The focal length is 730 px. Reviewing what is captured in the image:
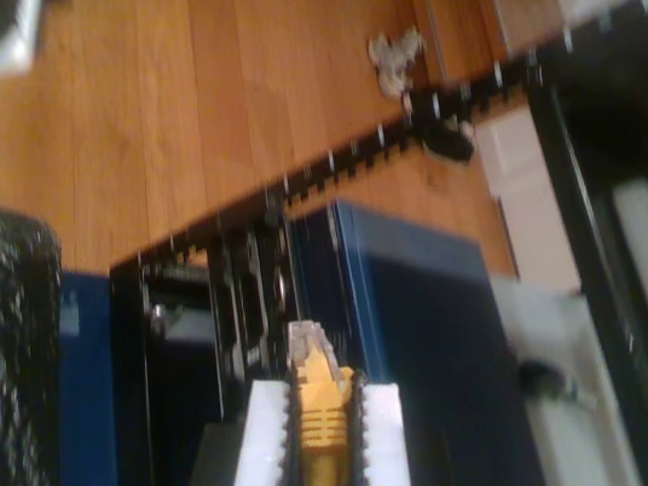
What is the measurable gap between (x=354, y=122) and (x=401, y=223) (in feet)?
7.076

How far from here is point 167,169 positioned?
75.72 inches

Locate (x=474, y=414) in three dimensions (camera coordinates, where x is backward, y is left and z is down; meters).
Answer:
(-0.562, -0.115, 0.130)

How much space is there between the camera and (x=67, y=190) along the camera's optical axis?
166.6 cm

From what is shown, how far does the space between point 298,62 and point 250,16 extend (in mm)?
224

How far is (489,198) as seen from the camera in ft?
10.880

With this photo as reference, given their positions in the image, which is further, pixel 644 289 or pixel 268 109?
pixel 268 109

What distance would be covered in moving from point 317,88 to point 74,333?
6.752 feet

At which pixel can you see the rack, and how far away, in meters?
[239,281], 0.547 meters

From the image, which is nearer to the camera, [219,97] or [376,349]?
[376,349]

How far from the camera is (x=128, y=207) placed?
1.787 metres

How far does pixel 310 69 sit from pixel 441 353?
2157 millimetres

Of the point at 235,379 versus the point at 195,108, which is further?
the point at 195,108

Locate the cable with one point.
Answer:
(323, 417)

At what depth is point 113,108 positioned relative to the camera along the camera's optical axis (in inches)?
72.71

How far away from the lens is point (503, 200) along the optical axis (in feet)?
10.428

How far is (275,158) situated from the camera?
2283 millimetres

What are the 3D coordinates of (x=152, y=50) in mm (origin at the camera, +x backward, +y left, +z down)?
(-2029, 468, -528)

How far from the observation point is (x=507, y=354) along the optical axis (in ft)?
2.095
